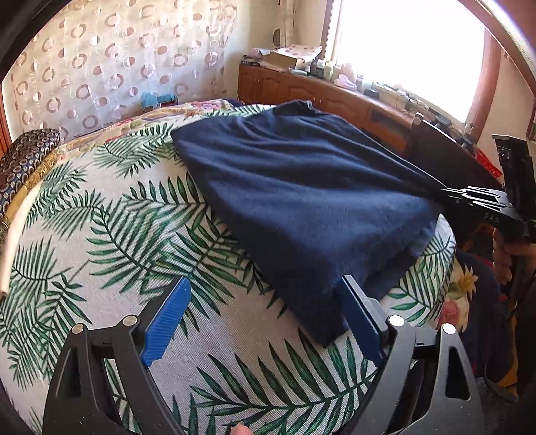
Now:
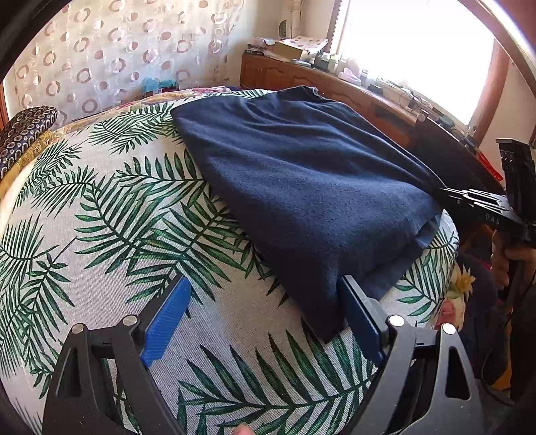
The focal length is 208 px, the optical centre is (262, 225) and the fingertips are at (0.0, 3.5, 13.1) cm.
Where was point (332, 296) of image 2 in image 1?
[327, 305]
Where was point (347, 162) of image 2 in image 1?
[341, 177]
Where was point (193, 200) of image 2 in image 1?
[197, 223]
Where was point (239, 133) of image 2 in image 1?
[238, 153]
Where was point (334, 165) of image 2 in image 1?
[329, 181]
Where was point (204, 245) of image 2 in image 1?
[209, 266]
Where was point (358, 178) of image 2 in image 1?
[352, 192]
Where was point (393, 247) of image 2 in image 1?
[385, 258]
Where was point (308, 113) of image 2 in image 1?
[303, 129]
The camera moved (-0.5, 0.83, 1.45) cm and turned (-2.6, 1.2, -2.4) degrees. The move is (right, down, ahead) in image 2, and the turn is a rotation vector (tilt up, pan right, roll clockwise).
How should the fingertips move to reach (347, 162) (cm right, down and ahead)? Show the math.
Match in image 1: (341, 177)
Lens distortion: too large to triangulate
Depth ≈ 18.8 cm
Right of the camera ≈ 8.4 cm
Down from the camera ≈ -6.3 cm
Offset = (right, down, depth) − fingertips = (8.4, -6.3, 18.8) − (0.0, 3.5, 13.1) = (8.4, -9.8, 5.7) cm
Between the fingers? no
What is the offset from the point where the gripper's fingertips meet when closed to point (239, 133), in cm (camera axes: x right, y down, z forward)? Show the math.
Match in image 1: (238, 153)
Lens distortion: too large to triangulate
Depth ≈ 21.4 cm
Right of the camera ≈ -2.5 cm
Down from the camera ≈ -10.3 cm
Offset = (right, down, depth) − fingertips = (-2.5, -10.3, 21.4) − (0.0, 3.5, 13.1) = (-2.5, -13.8, 8.3) cm
Between the fingers? no
